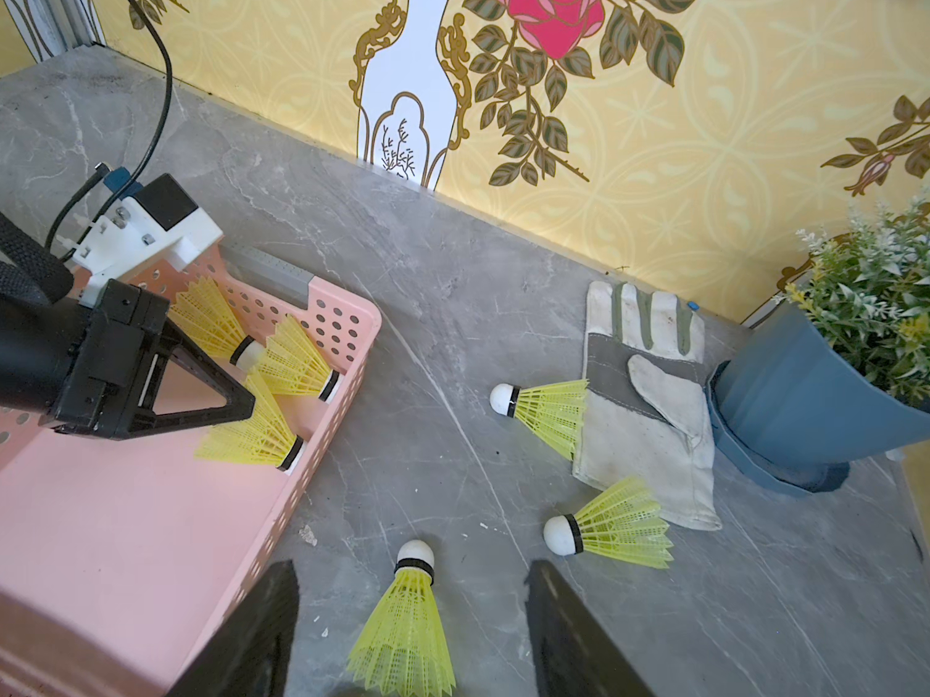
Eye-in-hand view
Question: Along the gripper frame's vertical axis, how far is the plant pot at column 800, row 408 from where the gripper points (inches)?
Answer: down by 4.2

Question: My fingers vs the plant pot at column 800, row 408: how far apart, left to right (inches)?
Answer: right by 12.7

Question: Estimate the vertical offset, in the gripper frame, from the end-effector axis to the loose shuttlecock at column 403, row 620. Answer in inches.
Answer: down by 6.5

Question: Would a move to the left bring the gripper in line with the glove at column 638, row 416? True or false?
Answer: false

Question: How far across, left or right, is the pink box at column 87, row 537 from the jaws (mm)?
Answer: left by 215

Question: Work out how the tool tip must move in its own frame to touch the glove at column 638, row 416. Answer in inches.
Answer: right by 8.9 / down by 6.0 / forward by 10.9

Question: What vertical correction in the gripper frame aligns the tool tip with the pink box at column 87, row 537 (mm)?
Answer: down by 144

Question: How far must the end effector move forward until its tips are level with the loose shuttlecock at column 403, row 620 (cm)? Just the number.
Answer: 9.5

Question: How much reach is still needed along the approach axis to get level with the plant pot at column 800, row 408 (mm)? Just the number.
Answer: 225

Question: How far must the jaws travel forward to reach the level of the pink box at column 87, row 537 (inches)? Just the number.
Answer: 5.2

